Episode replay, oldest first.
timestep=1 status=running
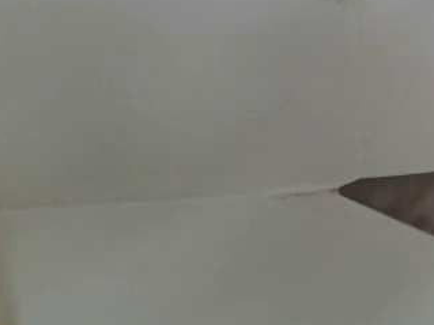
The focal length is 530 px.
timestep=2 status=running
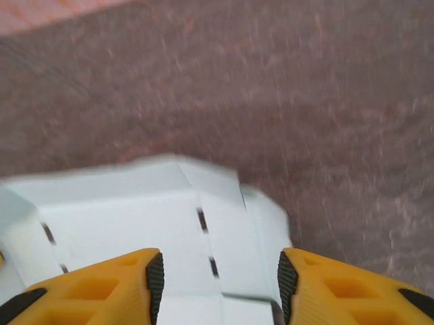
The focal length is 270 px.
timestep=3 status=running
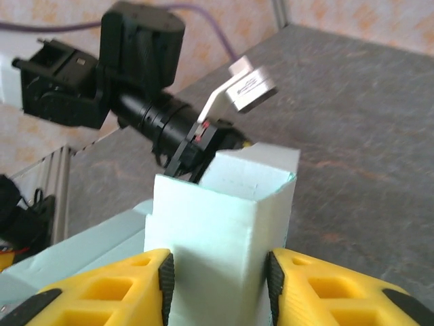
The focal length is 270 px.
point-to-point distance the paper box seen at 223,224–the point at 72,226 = 50.6 centimeters
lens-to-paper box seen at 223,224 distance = 8.2 centimeters
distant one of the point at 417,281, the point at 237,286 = The point at 417,281
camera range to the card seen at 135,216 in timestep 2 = 21.4 centimeters
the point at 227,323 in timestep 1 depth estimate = 10.3 centimeters
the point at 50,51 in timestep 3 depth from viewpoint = 26.4 centimeters
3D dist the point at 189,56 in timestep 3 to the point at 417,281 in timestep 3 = 70.1 centimeters
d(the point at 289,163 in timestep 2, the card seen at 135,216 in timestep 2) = 14.3 centimeters
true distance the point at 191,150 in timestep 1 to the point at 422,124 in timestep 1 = 4.6 centimeters
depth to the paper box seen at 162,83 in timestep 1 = 9.9 centimeters
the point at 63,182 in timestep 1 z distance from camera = 10.0 centimeters
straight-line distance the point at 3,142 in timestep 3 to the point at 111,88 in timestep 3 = 61.4 centimeters
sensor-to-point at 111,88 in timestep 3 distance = 27.4 centimeters
